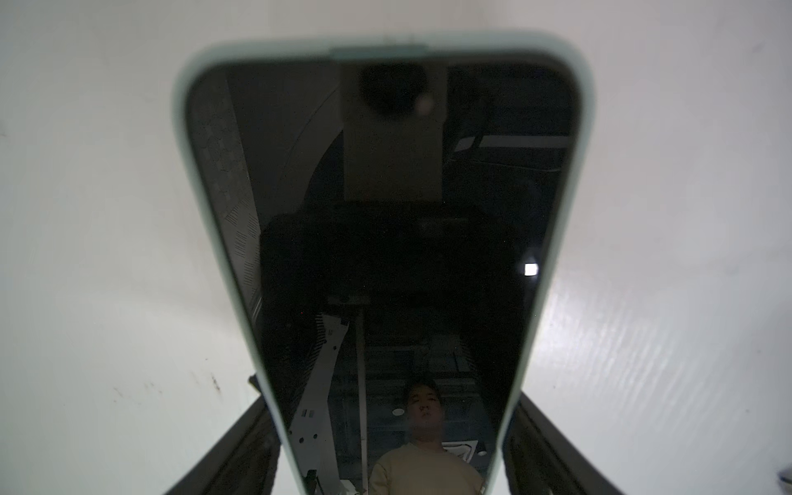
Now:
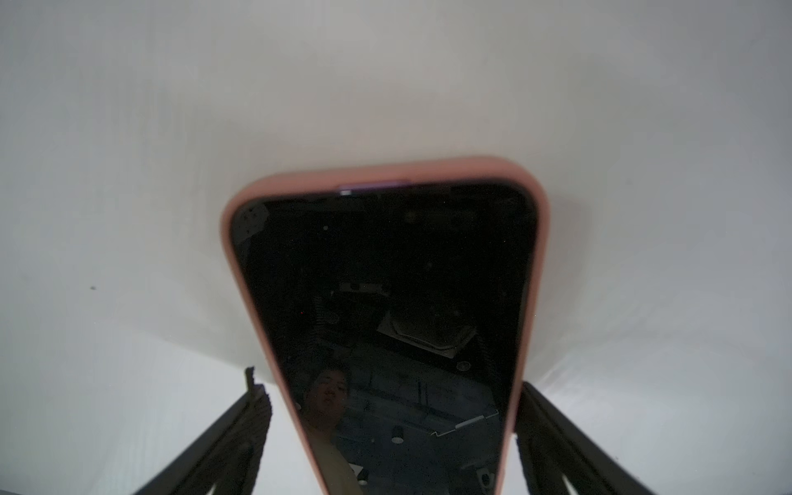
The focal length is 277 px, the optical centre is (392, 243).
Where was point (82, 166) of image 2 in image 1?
out of view
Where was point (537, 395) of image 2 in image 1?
on the gripper
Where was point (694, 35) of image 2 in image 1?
out of view
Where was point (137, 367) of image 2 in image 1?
out of view
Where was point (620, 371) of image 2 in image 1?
out of view
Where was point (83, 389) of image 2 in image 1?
out of view
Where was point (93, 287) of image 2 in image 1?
out of view
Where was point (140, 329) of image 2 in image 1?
out of view
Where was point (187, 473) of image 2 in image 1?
on the gripper
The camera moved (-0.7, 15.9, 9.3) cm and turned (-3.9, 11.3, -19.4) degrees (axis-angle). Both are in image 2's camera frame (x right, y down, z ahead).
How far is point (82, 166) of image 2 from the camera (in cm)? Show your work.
Same point in image 1: out of view, so can't triangulate
Estimated depth ≈ 6.6 cm
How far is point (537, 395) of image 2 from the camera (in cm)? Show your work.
Same point in image 1: it moves with the camera, so can't triangulate
Estimated depth ≈ 8.6 cm
